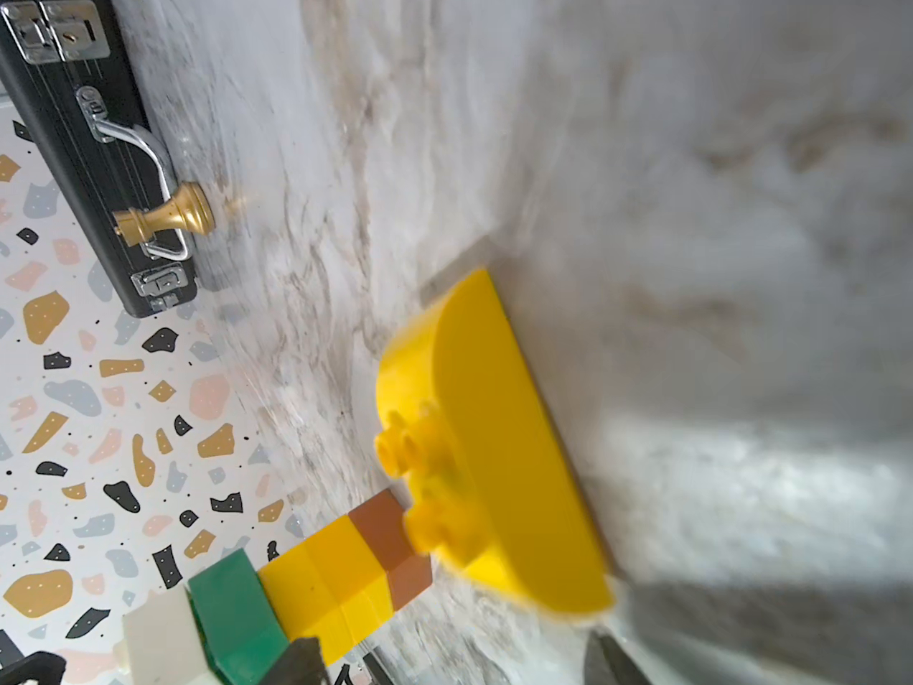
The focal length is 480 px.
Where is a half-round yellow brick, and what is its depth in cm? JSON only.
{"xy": [492, 444], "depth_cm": 8.4}
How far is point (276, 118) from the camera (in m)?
0.14
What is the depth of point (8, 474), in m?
0.59
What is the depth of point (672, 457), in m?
0.07
